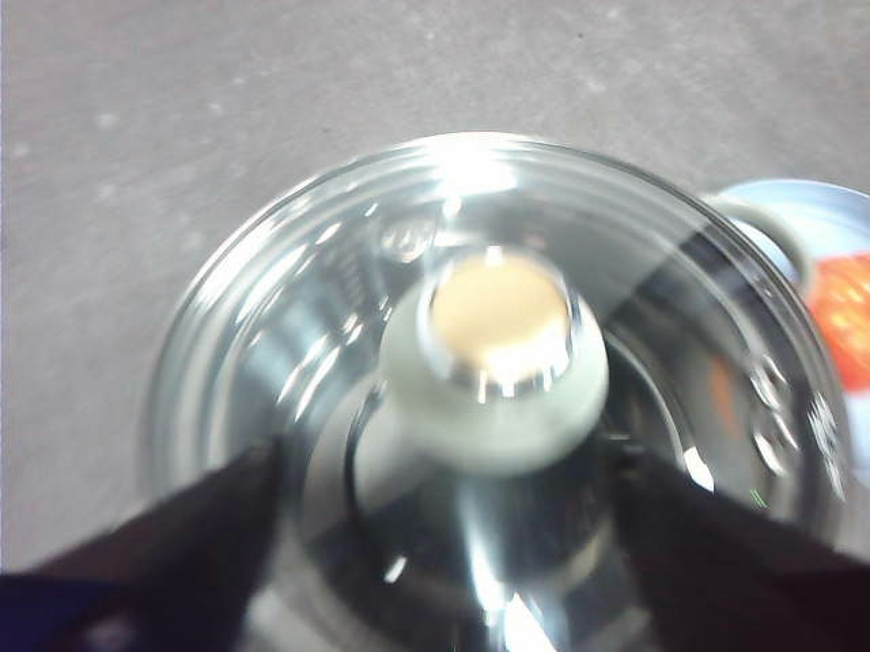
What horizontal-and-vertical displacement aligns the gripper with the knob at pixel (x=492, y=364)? Slide 1.2cm to the right and 0.9cm up.
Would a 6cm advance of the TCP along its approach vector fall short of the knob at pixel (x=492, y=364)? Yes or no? No.
